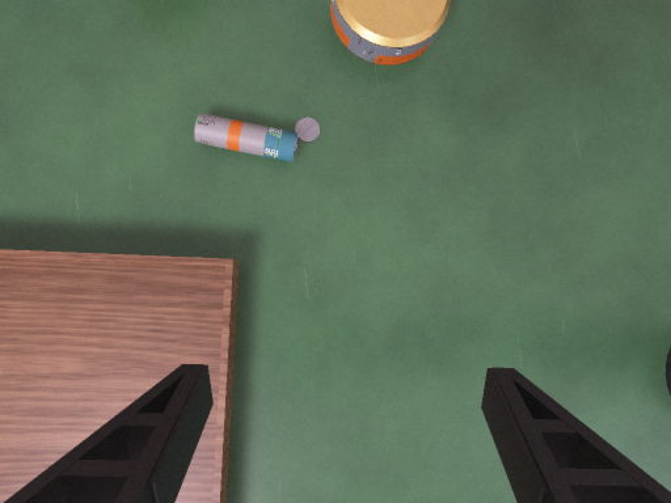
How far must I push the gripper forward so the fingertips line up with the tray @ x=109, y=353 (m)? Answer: 0.173 meters
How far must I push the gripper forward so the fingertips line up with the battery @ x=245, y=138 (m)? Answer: 0.236 meters
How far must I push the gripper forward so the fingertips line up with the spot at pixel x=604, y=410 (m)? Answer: 0.192 meters
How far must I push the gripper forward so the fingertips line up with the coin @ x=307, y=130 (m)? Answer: 0.263 meters
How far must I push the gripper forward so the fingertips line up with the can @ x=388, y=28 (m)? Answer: 0.270 meters
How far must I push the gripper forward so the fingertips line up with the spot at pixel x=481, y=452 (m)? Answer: 0.169 meters
